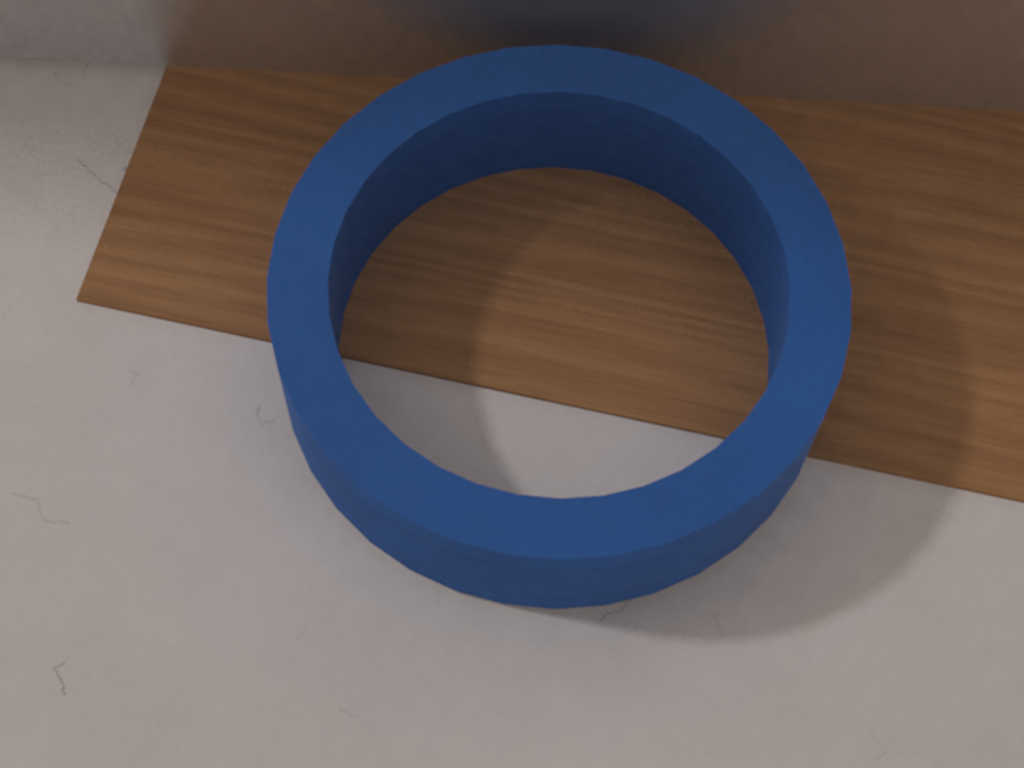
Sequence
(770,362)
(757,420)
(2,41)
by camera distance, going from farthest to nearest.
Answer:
(2,41) → (770,362) → (757,420)

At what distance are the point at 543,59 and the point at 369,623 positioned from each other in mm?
102

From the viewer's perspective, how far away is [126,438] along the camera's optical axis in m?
0.294

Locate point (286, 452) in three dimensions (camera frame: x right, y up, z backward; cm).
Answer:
(-3.9, -1.2, -29.3)

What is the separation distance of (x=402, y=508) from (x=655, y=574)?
0.140 feet

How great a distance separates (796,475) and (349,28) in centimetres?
11.5

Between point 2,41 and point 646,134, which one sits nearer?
point 646,134

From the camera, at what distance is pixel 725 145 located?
11.49 inches

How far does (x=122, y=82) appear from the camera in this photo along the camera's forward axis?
326 mm

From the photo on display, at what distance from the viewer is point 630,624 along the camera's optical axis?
28.0cm

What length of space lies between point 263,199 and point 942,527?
5.30 inches

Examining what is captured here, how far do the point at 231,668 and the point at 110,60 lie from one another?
0.123 meters

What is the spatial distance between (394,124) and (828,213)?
7.5 cm

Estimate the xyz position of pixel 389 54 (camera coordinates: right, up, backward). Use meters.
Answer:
(-0.023, 0.062, -0.320)

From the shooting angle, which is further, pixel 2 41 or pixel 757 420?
pixel 2 41

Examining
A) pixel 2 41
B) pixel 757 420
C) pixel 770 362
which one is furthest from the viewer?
pixel 2 41

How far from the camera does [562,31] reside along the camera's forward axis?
1.019ft

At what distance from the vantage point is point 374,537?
0.921ft

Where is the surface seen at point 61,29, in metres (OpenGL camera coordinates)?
(-0.084, 0.066, -0.318)

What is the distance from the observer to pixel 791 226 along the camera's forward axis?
285 mm

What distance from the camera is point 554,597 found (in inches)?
10.83

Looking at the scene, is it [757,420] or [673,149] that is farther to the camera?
[673,149]

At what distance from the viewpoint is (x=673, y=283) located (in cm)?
30.7
